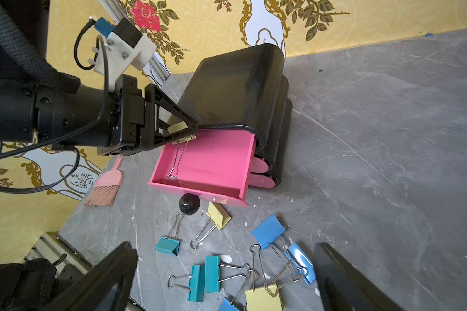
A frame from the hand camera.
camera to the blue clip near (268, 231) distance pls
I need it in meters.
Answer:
0.328 m
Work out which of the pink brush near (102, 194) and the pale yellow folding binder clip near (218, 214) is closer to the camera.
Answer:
The pale yellow folding binder clip
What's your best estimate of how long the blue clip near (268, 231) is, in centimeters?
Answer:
5.0 cm
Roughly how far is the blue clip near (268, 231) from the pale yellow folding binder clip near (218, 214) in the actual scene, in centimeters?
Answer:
10.2 cm
